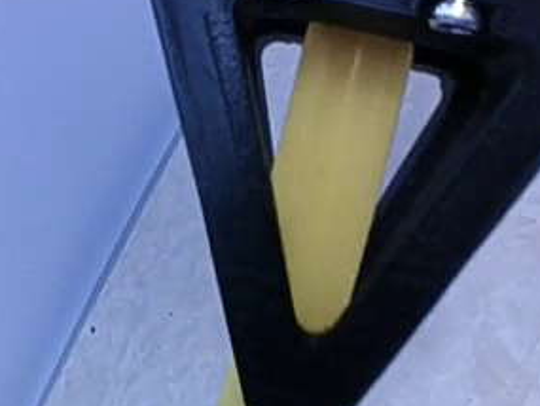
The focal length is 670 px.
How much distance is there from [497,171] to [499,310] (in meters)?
0.314

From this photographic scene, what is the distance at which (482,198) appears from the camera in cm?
7.8

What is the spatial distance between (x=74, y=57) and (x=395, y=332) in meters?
0.626

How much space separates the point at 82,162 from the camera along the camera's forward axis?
0.658 metres

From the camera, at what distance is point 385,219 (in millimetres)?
86

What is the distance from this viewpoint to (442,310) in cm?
38.9

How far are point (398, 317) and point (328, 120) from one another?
0.027 meters

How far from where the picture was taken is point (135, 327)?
22.07 inches

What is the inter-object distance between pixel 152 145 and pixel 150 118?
2.9 cm

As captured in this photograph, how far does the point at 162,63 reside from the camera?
2.381 feet

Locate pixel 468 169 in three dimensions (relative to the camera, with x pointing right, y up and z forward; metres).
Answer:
(0.023, 0.004, 0.077)

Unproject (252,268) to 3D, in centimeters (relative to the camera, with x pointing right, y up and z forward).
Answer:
(-0.2, -0.8, 8.4)

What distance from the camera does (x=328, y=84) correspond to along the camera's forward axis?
3.19 inches

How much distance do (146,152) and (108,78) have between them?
9.0 centimetres

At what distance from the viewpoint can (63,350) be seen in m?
0.642

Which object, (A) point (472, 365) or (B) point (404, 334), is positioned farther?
(A) point (472, 365)

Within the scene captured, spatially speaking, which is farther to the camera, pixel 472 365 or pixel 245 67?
pixel 472 365

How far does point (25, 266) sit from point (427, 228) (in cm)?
59.1

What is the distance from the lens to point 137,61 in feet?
2.307

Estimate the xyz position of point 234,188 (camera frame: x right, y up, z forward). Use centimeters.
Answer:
(-0.4, 0.2, 8.0)
